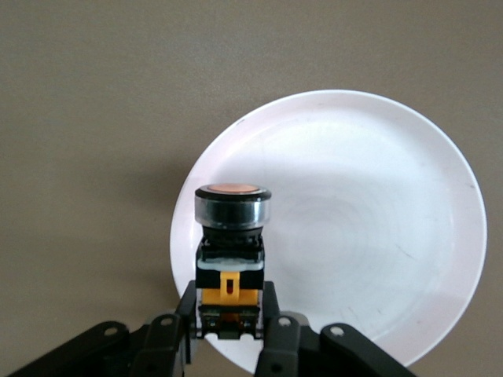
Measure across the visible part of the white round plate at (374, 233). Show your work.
Physical size ~ 17.9 cm
Edges: (193, 168), (483, 259)
Apparent size = sqrt((483 - 193)**2 + (259 - 168)**2) = 304 px
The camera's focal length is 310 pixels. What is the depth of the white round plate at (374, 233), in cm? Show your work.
Distance from the camera = focal length * physical size / apparent size = 310 * 17.9 / 304 = 18.3 cm
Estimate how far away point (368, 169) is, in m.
0.183
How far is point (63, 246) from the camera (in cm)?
19.9
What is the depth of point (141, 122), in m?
0.185
